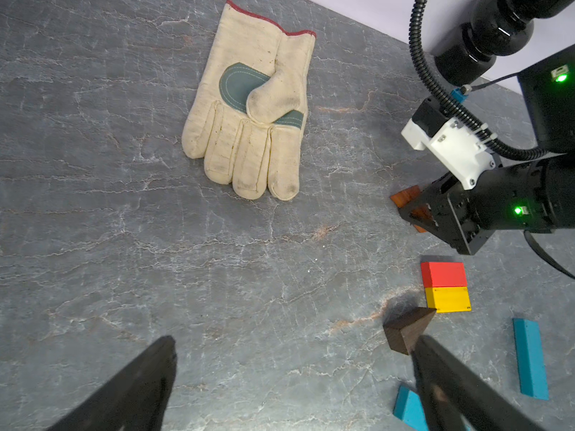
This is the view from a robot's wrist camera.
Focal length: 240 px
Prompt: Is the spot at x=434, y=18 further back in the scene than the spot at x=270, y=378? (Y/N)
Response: Y

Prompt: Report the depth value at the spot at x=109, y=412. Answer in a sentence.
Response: It's roughly 0.064 m from the lens.

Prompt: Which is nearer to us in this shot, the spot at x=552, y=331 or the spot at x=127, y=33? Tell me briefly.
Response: the spot at x=127, y=33

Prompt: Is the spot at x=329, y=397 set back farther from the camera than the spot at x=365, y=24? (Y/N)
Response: N

